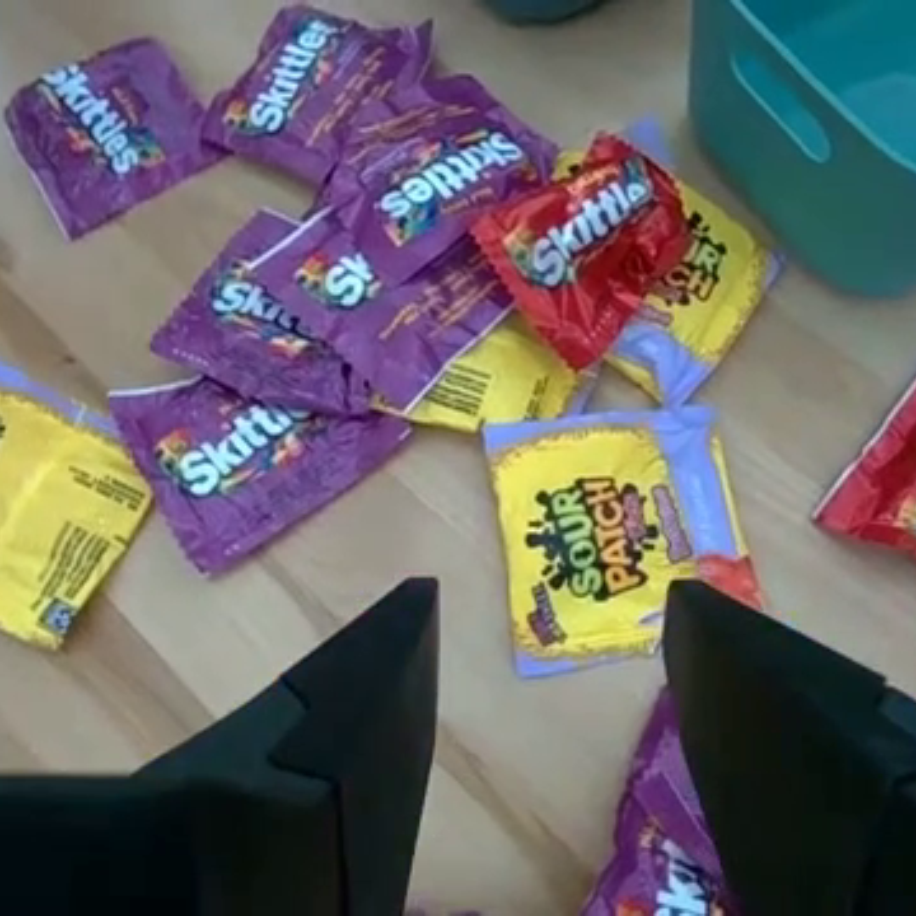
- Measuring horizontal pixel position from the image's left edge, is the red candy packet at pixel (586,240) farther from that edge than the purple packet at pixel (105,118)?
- Yes.
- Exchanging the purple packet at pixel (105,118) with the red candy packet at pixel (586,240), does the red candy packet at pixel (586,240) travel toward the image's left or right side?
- Left.
